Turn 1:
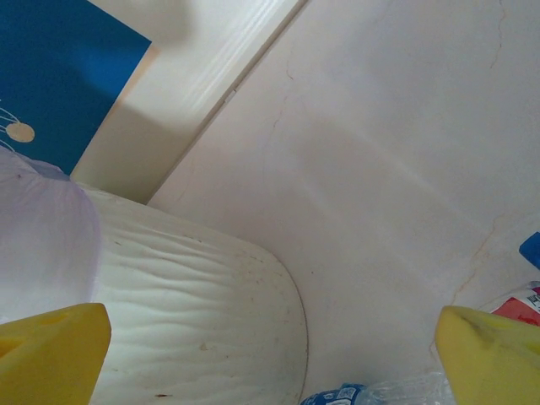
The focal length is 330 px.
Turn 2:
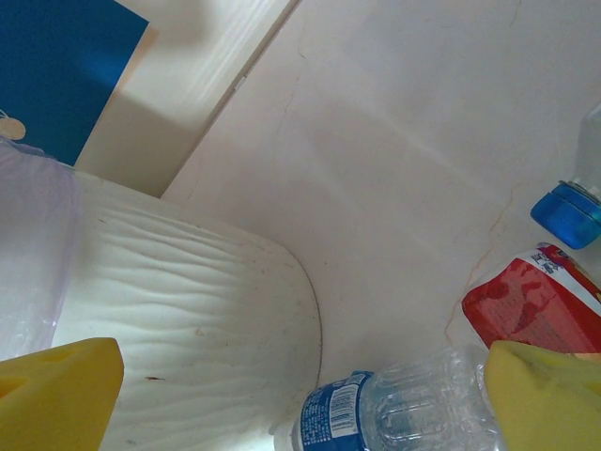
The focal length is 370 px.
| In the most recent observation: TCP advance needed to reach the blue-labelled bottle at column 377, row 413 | 7.0 cm |
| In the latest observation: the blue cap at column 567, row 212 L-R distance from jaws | right 12.8 cm |
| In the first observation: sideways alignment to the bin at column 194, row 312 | left 5.1 cm |
